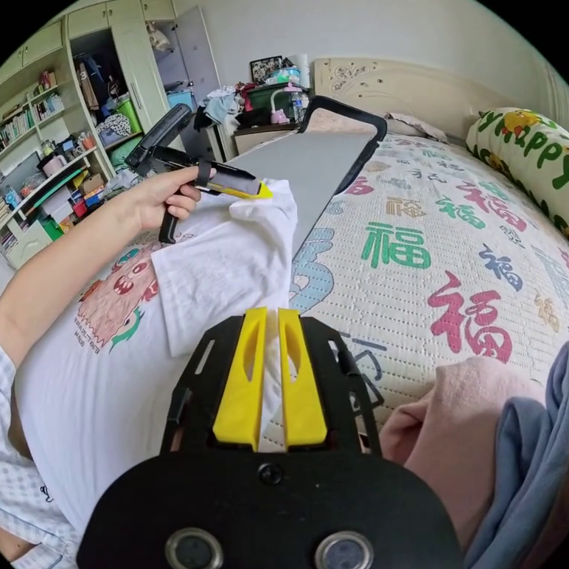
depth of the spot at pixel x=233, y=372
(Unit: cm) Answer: 7.3 cm, roughly.
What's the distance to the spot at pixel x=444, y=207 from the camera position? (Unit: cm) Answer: About 34.5 cm.
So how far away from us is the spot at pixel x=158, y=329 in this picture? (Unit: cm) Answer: Around 20.5 cm.
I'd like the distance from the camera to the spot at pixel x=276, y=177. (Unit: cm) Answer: Depth: 49.8 cm.
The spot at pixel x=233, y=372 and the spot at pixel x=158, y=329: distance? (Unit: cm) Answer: It's about 18.2 cm.
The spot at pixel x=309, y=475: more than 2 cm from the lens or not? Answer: Yep.
